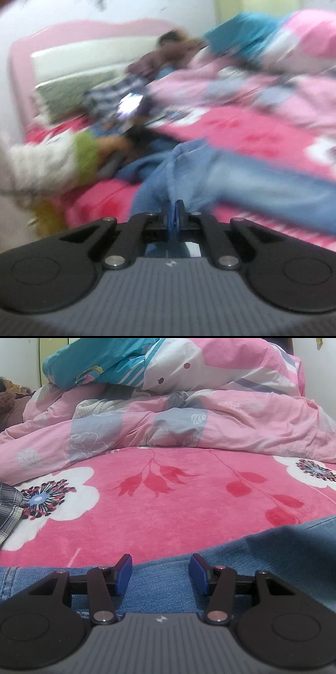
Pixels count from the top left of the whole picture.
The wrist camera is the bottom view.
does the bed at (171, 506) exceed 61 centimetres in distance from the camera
no

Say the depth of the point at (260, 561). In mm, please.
141 millimetres

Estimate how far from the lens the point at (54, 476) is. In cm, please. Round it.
35 centimetres

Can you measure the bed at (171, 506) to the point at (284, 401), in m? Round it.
0.56 metres

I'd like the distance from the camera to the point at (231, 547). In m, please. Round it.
0.15 metres

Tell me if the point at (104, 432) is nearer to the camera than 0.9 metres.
yes

